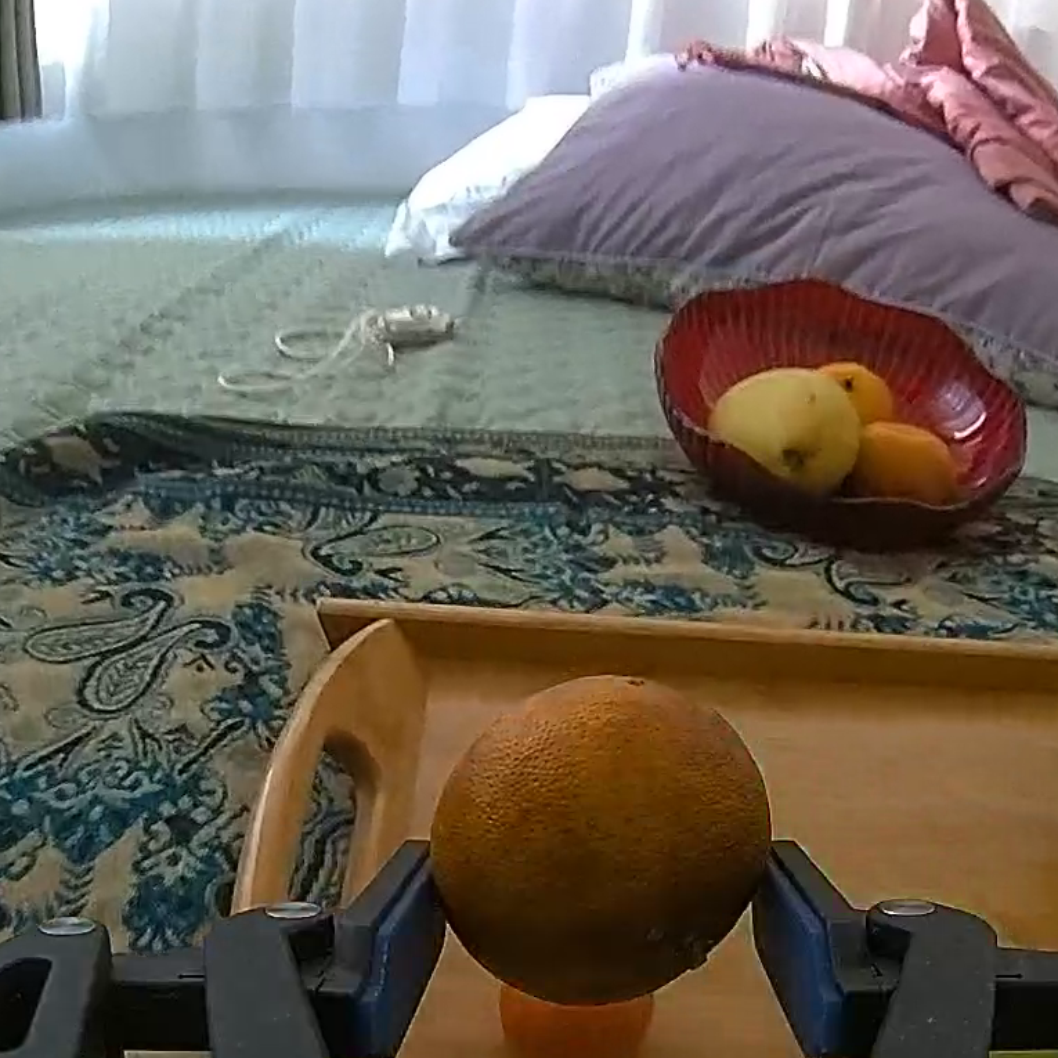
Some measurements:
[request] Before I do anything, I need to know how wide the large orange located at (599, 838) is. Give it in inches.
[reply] 1.6in
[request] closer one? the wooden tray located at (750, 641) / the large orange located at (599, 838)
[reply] the large orange
